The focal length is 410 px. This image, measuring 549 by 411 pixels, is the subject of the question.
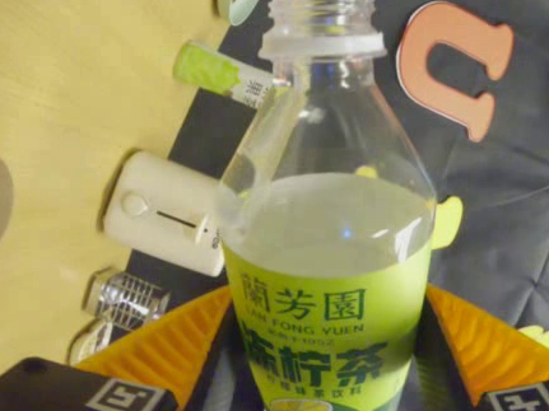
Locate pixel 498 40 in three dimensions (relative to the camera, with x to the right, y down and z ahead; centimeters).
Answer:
(52.2, -42.8, 77.8)

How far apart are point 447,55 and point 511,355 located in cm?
86.4

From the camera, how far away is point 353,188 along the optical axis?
95mm

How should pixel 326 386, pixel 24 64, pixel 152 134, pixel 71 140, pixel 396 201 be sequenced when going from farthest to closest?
pixel 152 134
pixel 71 140
pixel 24 64
pixel 326 386
pixel 396 201

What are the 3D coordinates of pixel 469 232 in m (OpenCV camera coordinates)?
(0.424, 0.083, 0.840)

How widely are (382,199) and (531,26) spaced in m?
1.039

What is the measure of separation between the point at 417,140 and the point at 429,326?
752mm

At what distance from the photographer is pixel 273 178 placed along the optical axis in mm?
99

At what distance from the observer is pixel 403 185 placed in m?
0.098

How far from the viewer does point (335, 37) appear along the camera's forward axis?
92mm

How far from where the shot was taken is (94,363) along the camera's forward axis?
9.9 cm

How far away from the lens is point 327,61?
95mm

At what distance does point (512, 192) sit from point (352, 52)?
3.002 ft

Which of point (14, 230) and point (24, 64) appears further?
point (14, 230)

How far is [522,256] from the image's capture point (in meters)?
0.862

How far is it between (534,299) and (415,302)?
3.346 ft

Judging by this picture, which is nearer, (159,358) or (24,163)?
(159,358)

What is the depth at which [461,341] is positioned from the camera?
103mm

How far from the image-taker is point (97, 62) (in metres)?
0.403

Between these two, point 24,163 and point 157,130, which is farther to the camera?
point 157,130

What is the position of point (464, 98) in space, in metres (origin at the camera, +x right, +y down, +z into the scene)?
(0.412, -0.257, 0.797)

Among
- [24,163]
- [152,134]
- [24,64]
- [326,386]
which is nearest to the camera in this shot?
[326,386]

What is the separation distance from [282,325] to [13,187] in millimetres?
360
